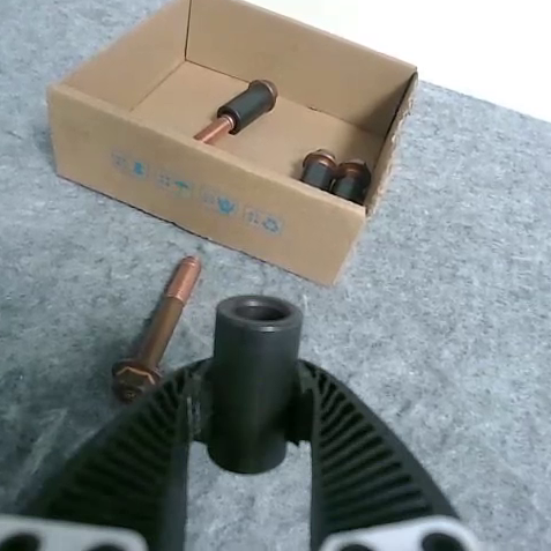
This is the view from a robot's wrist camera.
What does the upright black sleeve measure across (cm)?
The width of the upright black sleeve is 2.0 cm.
Okay, and how long is the upright black sleeve (cm)?
In real life, the upright black sleeve is about 4.1 cm long.
Who is nearer to the camera, the cardboard box or the upright black sleeve?
From the camera's viewpoint, the closer of the cardboard box and the upright black sleeve is the upright black sleeve.
